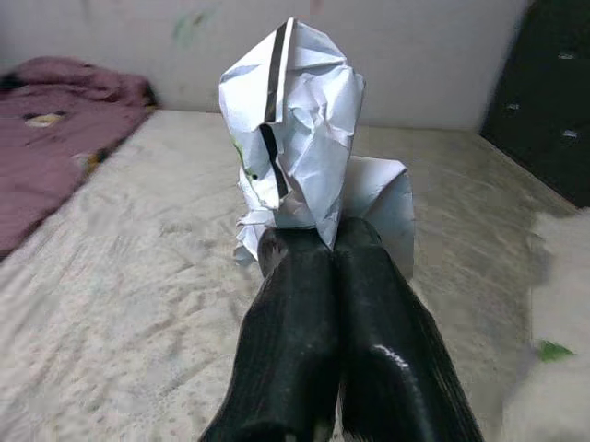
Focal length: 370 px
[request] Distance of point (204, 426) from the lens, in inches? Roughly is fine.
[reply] Approximately 18 inches.
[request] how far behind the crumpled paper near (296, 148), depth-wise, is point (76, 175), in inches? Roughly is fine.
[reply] Estimated 31 inches.
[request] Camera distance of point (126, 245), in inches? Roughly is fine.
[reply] The depth is 28 inches.
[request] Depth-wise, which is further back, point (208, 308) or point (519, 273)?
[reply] Point (519, 273), it's more distant.
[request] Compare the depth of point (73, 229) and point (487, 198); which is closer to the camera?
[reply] Point (73, 229) is closer to the camera.
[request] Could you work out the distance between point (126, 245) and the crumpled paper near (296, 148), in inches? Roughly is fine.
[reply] Straight line: 28 inches.
